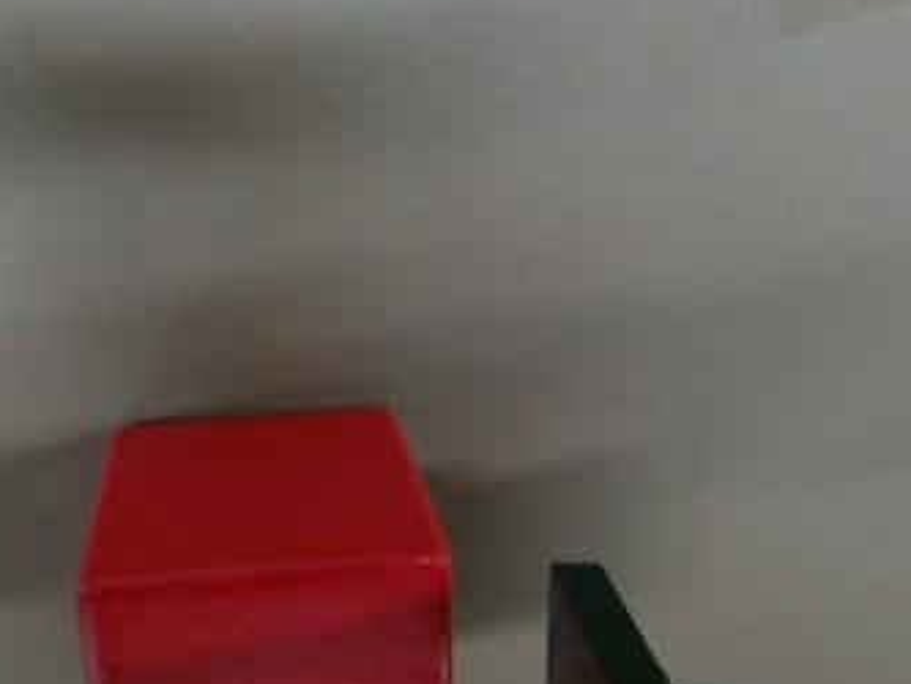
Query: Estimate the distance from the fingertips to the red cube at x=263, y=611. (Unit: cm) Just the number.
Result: 2.9
